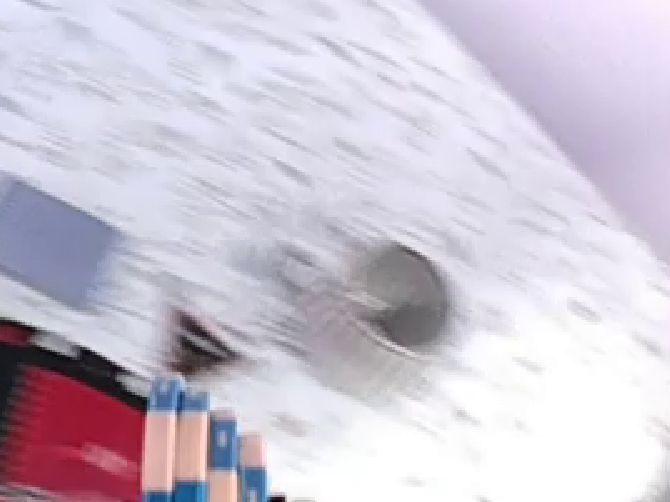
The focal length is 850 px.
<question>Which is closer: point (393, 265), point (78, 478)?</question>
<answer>point (78, 478)</answer>
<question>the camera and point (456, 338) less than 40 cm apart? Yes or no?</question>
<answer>no</answer>
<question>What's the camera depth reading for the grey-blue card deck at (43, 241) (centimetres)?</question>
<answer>approximately 51.7 cm</answer>
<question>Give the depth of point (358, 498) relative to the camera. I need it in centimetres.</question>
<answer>approximately 54.0 cm</answer>
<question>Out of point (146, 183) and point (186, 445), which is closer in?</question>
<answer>point (186, 445)</answer>
